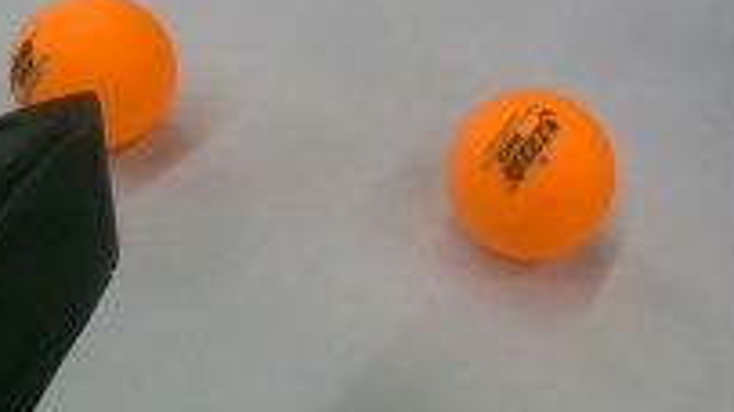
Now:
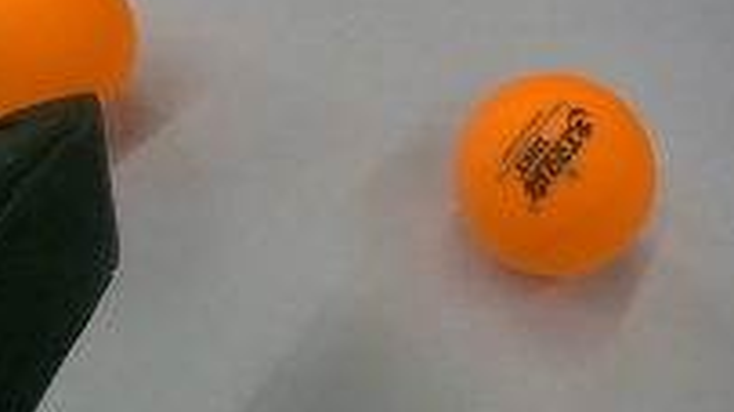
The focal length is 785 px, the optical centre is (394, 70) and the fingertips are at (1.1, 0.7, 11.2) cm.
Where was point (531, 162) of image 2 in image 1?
[509, 152]
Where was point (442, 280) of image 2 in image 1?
[437, 271]
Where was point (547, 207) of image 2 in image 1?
[524, 189]
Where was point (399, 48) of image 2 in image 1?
[399, 85]
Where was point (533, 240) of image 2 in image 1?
[512, 220]
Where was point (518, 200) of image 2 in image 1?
[499, 185]
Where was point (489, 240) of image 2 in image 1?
[476, 227]
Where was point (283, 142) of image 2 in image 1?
[299, 159]
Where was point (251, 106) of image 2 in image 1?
[271, 130]
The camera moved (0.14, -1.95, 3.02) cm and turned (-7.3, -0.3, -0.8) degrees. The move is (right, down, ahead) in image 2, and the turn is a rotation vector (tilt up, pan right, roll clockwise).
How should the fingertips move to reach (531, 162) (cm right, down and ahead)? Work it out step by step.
Same point in image 1: (509, 152)
Lens distortion: small
Corrected for the turn = (509, 152) rotated by (7.3, 0.3, 0.8) degrees = (512, 53)
Parallax in y = 53 - 162 = -109 px
Pixels from centre = 53 - 70 = -17 px
Depth = (focal length · move down - pixels from centre · move ahead) / parallax = (785 · (-1.95) - (-17) · 3.02) / (-109) = (-1530.75 - (-51.34)) / (-109) = -1479.41 / (-109) = 13.6 cm
Right of the camera = (x - centre x) · depth / focal length = (531 - 394) · 13.6 / 785 = 2.4 cm
Down from the camera = (y - centre y) · depth / focal length = (162 - 70) · 13.6 / 785 = 1.6 cm
Offset = (right, down, depth) - fingertips = (2.4, 1.6, 13.6) - (1.1, 0.7, 11.2) = (1.3, 0.9, 2.4) cm
Between the fingers? no
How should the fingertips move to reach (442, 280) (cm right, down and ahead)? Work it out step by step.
Same point in image 1: (437, 271)
Lens distortion: small
Corrected for the turn = (437, 271) rotated by (7.3, 0.3, 0.8) degrees = (438, 168)
Parallax in y = 168 - 280 = -112 px
Pixels from centre = 168 - 70 = 98 px
Depth = (focal length · move down - pixels from centre · move ahead) / parallax = (785 · (-1.95) - 98 · 3.02) / (-112) = (-1530.75 - 295.96) / (-112) = -1826.71 / (-112) = 16.3 cm
Right of the camera = (x - centre x) · depth / focal length = (442 - 394) · 16.3 / 785 = 1.0 cm
Down from the camera = (y - centre y) · depth / focal length = (280 - 70) · 16.3 / 785 = 4.4 cm
Offset = (right, down, depth) - fingertips = (1.0, 4.4, 16.3) - (1.1, 0.7, 11.2) = (-0.1, 3.7, 5.1) cm
Between the fingers? no
